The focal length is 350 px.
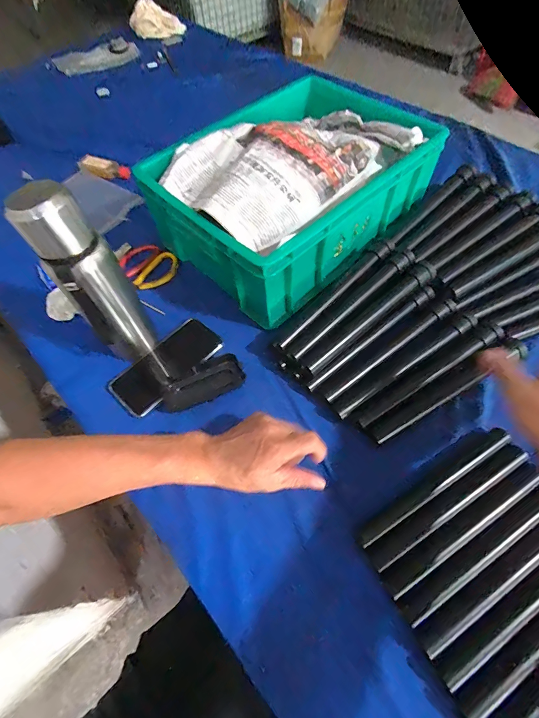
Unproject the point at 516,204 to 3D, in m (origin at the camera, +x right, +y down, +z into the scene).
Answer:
(0.401, -0.251, 0.566)

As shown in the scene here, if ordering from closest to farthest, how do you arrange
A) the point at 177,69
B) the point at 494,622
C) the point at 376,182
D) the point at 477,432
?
the point at 494,622 → the point at 477,432 → the point at 376,182 → the point at 177,69

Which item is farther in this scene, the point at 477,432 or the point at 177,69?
the point at 177,69

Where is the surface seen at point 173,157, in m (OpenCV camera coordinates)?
(-0.147, -0.307, 0.530)

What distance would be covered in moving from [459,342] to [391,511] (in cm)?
25.0

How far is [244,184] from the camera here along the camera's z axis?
0.476 meters

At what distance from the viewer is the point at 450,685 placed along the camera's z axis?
0.305 metres

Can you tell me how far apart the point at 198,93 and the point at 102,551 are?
135.6cm

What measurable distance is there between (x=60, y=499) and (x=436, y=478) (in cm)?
40.2

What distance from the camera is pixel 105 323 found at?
0.448 meters

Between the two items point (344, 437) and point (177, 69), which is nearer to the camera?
point (344, 437)

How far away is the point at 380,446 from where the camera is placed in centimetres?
42.7

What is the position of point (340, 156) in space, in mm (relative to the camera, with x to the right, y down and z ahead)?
(107, -307, 528)

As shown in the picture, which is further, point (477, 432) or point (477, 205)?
point (477, 205)

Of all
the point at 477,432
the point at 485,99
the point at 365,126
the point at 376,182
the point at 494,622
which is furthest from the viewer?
the point at 485,99

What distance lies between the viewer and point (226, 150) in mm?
547

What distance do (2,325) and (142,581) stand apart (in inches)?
35.08

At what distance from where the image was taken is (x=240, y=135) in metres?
0.550

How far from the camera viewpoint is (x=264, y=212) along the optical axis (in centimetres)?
46.5

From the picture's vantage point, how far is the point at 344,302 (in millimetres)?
498

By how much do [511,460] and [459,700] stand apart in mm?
233

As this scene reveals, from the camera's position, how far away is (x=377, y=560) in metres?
0.363

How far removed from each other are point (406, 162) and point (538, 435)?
0.403m
